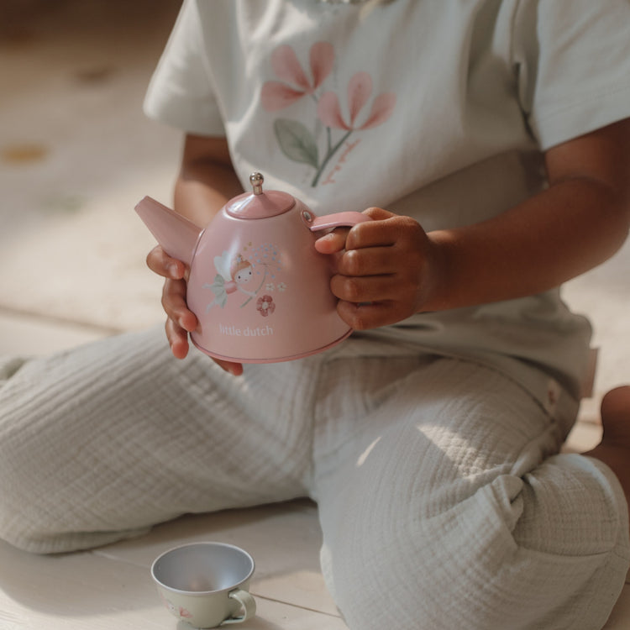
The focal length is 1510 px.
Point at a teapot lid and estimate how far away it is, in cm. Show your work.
Pixel: (259, 202)
Opposite edges: (225, 205), (294, 198)
Span in pixels = √((294 - 225)² + (205 - 198)²) = 69 px
Physical span ≈ 4.1 cm
Distance from the camera = focal length · physical span / span in pixels = 1510 · 4.1 / 69 = 89.7 cm
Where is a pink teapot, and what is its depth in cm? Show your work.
Pixel: (256, 275)
Opposite edges: (145, 196), (330, 346)
Span in pixels = √((330 - 145)² + (346 - 196)²) = 238 px
Physical span ≈ 14.2 cm
Distance from the camera = focal length · physical span / span in pixels = 1510 · 14.2 / 238 = 90.1 cm
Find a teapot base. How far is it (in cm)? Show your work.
Pixel: (271, 359)
Opposite edges: (197, 349), (350, 333)
Span in pixels = √((350 - 197)² + (349 - 333)²) = 154 px
Physical span ≈ 9.3 cm
Distance from the camera = focal length · physical span / span in pixels = 1510 · 9.3 / 154 = 91.2 cm
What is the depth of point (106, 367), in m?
1.103
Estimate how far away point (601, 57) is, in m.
0.988
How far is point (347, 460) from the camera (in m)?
1.050
